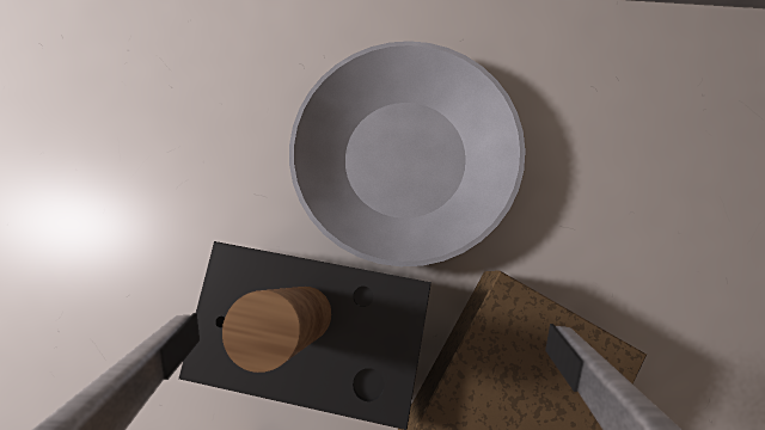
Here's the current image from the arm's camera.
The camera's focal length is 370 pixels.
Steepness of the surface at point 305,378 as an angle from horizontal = 0 deg
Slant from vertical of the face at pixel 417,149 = 90 deg
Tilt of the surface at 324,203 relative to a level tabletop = 40 deg
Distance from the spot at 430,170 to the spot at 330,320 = 4.6in
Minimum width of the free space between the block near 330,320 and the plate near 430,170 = 0.2in
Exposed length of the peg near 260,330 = 2.2in
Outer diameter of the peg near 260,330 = 1.0in
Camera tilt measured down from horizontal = 80 deg
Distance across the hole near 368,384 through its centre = 0.6in
